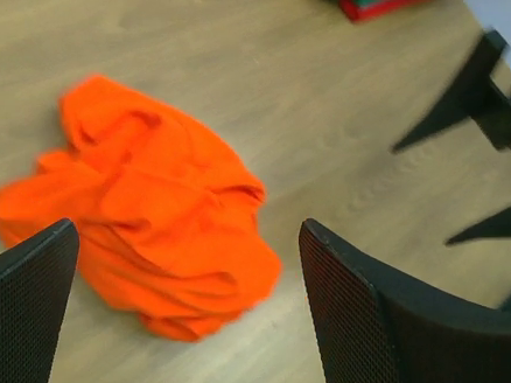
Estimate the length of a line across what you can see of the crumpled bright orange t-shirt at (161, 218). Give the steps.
Physical size ≈ 20.4 cm
Opposite edges: (50, 152), (274, 286)
Size in pixels = √((274 - 50)² + (286 - 152)²) = 261 px
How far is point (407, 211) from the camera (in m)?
0.517
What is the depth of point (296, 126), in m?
0.498
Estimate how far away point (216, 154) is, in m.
0.357
